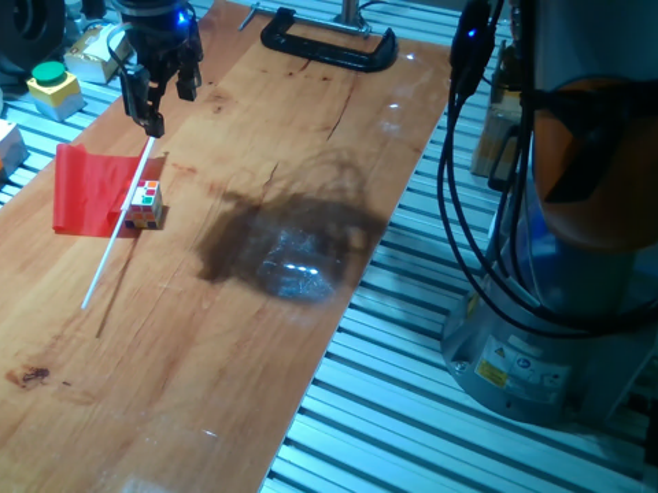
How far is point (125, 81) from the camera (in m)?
0.733
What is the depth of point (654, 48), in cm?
44.3
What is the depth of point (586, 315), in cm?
64.8
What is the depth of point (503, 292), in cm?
69.1
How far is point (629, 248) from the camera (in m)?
0.499
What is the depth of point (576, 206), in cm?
50.0
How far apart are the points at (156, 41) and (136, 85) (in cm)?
5.5
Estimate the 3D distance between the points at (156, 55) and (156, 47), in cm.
2.0
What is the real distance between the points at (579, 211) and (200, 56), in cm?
52.0
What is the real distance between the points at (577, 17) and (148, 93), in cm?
48.0
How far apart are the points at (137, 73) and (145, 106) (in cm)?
4.0
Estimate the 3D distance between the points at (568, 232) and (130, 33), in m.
0.504
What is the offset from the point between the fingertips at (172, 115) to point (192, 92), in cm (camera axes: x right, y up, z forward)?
2.6, 3.4, 1.2
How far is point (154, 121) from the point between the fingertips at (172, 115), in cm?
5.6
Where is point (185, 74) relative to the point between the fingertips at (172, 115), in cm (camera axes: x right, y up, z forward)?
1.9, 5.4, -0.4
